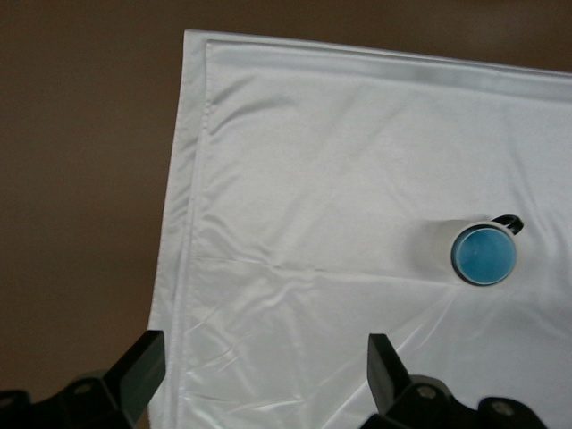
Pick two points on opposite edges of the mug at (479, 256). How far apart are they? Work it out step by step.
Real size ≈ 8.6 cm
Edge pixels: (479, 222), (479, 285)
Apparent size = 285 - 222 = 63 px
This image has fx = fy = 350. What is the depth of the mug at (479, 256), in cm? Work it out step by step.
Depth = focal length · real size / apparent size = 350 · 8.6 / 63 = 47.8 cm
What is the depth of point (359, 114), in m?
0.55
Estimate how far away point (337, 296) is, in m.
0.57
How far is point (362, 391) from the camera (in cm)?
57.5
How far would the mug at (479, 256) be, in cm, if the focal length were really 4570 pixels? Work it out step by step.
Depth = focal length · real size / apparent size = 4570 · 8.6 / 63 = 623.8 cm
